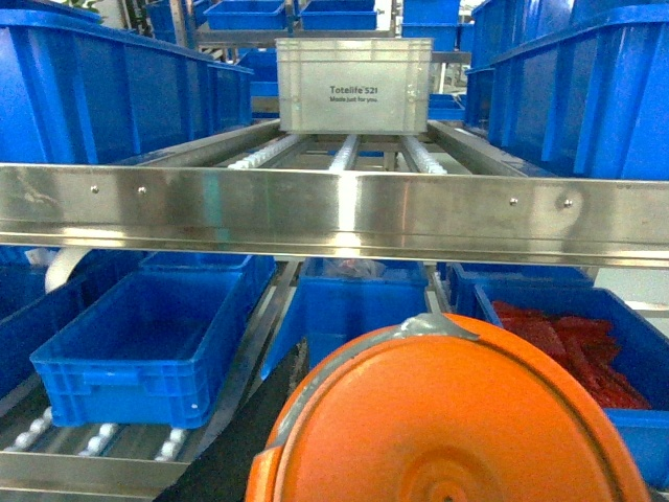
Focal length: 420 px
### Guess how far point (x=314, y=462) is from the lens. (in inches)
3.0

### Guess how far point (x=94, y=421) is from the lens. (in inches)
33.0

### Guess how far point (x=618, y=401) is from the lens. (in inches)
33.1

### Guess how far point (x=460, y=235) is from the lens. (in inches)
18.4

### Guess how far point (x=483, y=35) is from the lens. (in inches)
42.9

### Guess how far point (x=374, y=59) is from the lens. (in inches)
39.8

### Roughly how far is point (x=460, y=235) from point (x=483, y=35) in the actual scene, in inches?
34.4

